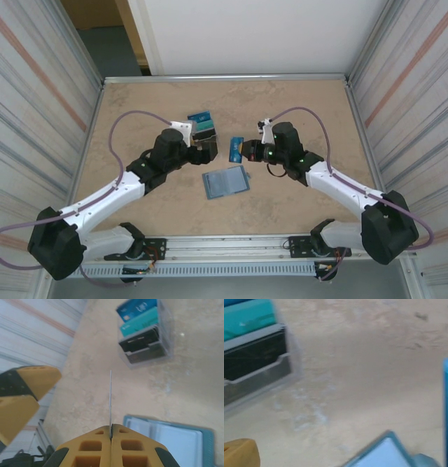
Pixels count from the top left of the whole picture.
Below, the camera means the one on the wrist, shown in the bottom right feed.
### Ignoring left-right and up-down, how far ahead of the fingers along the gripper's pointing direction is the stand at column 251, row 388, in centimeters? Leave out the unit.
14.2

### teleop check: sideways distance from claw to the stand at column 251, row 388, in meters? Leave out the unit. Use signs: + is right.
-0.123

